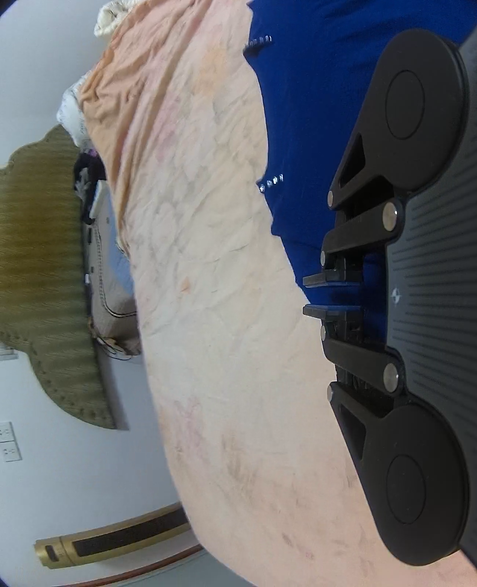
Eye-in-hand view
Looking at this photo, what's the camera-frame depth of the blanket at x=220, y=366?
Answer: 30 centimeters
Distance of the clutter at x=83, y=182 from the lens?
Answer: 88 centimeters
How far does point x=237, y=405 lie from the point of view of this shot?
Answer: 28 centimeters
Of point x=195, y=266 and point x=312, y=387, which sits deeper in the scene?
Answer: Point x=195, y=266
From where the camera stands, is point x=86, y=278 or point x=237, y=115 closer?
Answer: Point x=237, y=115
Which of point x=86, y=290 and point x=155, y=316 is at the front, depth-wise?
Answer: Point x=155, y=316
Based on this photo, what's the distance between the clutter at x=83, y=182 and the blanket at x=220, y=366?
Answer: 100 centimeters
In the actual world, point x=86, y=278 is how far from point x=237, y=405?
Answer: 118 centimeters
